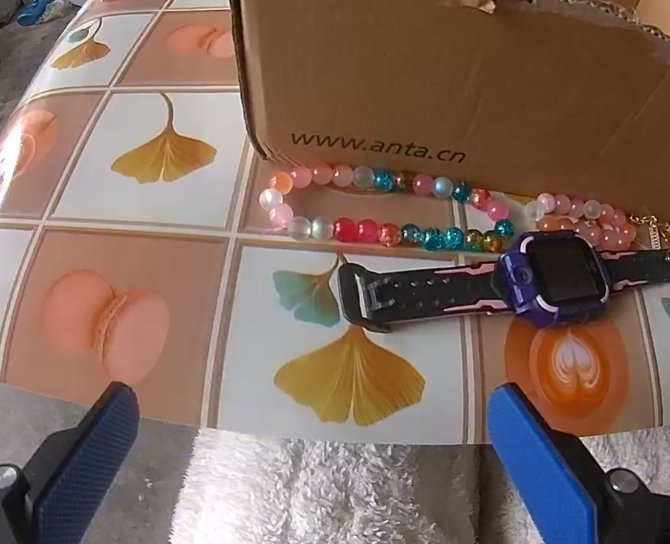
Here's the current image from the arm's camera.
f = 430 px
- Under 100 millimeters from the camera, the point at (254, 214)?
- no
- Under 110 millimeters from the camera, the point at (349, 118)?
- no
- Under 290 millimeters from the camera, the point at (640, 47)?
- yes
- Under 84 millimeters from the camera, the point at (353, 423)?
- no
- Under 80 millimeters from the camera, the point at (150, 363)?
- no
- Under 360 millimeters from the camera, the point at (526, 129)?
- yes
